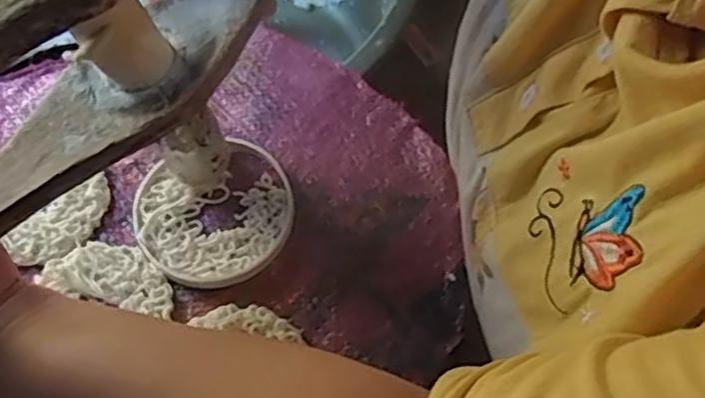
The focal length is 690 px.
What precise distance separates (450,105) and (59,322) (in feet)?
0.699

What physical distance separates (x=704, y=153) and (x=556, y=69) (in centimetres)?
10.3

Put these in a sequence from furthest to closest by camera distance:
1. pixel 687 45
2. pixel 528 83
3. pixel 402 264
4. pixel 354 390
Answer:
pixel 402 264
pixel 528 83
pixel 354 390
pixel 687 45

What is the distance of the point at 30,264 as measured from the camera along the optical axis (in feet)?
1.211

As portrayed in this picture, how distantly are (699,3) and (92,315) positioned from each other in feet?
0.832

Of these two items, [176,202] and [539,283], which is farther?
[176,202]

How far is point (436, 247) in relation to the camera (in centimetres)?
35.2

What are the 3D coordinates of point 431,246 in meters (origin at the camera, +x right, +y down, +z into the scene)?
(0.041, 0.024, 0.353)

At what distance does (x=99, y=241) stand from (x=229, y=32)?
145 mm

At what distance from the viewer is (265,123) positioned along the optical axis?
1.344 ft

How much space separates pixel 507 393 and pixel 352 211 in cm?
19.3

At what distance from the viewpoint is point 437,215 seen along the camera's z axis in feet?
1.186

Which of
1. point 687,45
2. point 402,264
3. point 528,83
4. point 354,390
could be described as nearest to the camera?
point 687,45

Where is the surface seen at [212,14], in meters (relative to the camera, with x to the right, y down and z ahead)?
(-0.066, -0.087, 0.325)

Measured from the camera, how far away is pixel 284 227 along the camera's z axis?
0.369 m

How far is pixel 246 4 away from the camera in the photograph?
32.6cm

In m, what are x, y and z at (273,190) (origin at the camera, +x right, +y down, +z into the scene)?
(-0.044, -0.005, 0.384)

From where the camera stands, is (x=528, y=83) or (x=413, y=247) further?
(x=413, y=247)

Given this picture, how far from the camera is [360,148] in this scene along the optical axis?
0.394 metres

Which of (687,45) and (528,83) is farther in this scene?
(528,83)

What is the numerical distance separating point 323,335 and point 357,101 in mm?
145

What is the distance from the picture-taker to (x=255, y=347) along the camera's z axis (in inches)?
10.33

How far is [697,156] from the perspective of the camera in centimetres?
19.0
